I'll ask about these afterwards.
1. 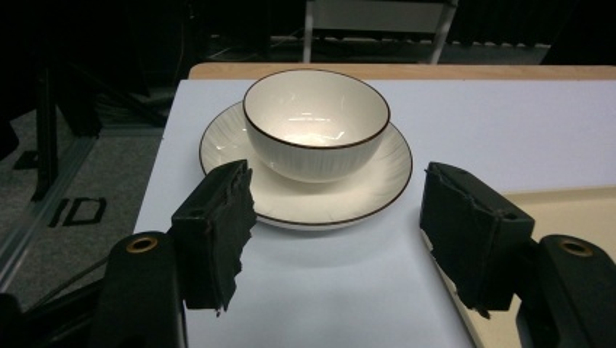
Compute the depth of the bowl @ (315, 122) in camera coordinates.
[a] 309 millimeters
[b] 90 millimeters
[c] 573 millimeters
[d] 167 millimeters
[a] 309 millimeters
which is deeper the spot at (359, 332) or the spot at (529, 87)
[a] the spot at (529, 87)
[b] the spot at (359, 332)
[a] the spot at (529, 87)
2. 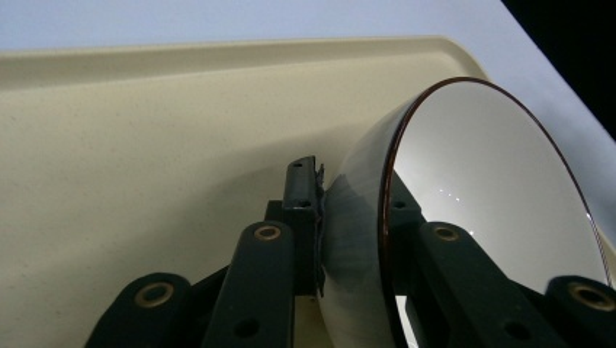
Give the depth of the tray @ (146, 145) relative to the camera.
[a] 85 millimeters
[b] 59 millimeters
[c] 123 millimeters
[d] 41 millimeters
[c] 123 millimeters
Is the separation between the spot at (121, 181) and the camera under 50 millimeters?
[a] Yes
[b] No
[b] No
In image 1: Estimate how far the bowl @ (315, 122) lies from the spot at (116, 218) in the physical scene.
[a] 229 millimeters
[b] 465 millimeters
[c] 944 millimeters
[c] 944 millimeters
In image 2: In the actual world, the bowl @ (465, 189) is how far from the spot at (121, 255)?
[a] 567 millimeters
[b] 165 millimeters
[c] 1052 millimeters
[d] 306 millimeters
[b] 165 millimeters
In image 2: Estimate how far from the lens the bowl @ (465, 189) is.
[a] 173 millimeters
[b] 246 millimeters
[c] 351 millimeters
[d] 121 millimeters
[a] 173 millimeters
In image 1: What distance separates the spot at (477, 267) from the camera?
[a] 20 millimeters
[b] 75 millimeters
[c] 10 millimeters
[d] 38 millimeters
[b] 75 millimeters
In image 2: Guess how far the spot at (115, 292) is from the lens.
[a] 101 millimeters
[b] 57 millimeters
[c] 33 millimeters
[a] 101 millimeters
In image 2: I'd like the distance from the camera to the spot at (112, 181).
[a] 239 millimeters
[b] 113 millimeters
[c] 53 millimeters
[b] 113 millimeters
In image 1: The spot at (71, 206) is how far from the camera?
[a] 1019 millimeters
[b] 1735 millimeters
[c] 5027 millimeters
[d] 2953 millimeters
[a] 1019 millimeters
